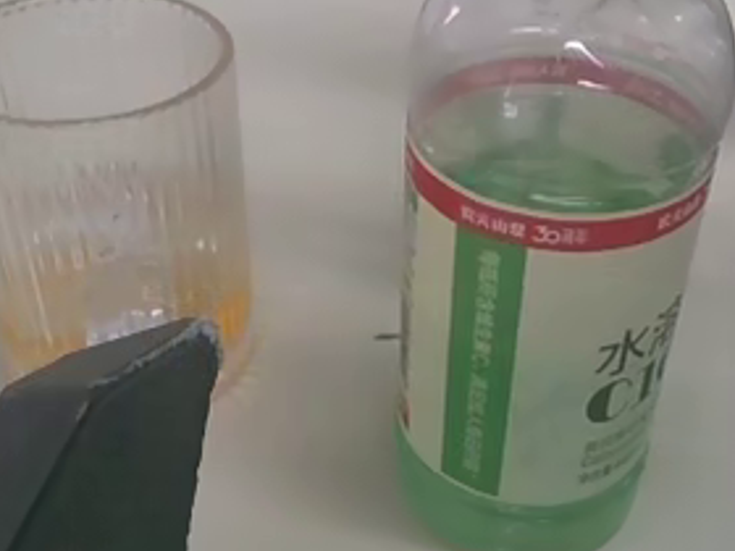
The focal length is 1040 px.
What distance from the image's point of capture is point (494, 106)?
18.1 cm

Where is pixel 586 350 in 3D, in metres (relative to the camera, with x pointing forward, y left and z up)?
(0.202, -0.043, -0.015)

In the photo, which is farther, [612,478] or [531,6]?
[612,478]

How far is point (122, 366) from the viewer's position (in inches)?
3.23

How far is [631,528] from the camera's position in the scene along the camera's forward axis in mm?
248

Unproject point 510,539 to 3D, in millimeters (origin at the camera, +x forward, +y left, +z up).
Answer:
(235, -33, -60)

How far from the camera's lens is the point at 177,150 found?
0.233 metres

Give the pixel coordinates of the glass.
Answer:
(85, 179)

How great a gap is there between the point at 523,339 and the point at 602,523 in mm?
64

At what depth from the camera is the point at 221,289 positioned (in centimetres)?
26.6

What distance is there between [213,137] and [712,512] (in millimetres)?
151

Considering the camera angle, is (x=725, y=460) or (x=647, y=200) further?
(x=725, y=460)

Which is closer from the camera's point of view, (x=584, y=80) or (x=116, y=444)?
(x=116, y=444)

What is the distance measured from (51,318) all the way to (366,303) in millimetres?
98

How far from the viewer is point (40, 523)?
0.067 m

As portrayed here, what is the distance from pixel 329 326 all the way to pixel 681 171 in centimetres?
14.4

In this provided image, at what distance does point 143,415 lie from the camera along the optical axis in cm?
8.3

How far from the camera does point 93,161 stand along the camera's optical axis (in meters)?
0.224
